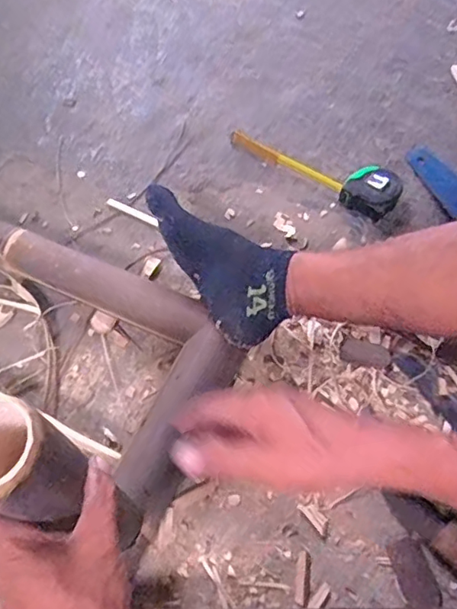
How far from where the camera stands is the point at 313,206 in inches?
33.76

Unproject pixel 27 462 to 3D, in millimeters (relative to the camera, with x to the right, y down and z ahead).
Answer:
(-111, 87, 305)

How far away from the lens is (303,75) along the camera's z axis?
1.003 meters

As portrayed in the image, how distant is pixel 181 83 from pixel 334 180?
1.151 ft

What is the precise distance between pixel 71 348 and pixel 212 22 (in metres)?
0.707

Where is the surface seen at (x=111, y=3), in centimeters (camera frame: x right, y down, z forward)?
(-23.6, -60.9, 109.9)

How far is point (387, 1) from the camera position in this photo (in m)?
1.086

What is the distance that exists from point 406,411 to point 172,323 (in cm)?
30.9

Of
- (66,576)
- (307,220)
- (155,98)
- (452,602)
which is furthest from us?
(155,98)

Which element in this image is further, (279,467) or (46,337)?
(46,337)

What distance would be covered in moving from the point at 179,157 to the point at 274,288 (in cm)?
38.4

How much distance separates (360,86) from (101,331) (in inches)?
25.23

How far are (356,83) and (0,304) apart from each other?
717 millimetres

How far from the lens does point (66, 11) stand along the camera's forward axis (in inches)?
44.04

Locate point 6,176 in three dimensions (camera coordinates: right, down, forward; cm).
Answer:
(-36.3, -21.0, 89.5)

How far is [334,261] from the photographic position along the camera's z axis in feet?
1.945

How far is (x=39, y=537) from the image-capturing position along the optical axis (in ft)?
1.163

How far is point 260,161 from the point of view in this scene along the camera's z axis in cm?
88.9

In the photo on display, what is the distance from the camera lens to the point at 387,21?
1072 millimetres

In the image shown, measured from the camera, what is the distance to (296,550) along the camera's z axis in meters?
0.614

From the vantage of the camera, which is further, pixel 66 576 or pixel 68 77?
pixel 68 77

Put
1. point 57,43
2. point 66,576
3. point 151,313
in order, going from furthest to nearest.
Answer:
point 57,43 → point 151,313 → point 66,576
